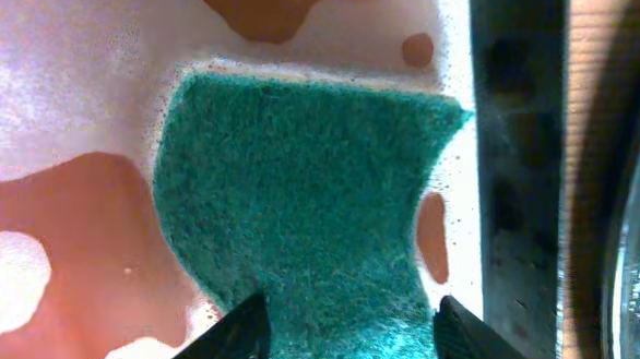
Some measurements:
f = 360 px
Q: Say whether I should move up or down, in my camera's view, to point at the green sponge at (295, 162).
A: up
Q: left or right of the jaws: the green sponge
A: left
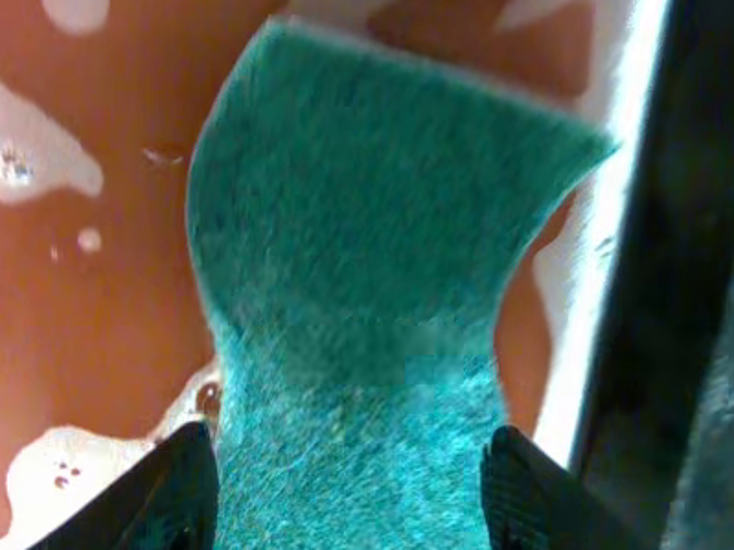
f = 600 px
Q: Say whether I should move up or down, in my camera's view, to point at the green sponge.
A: up
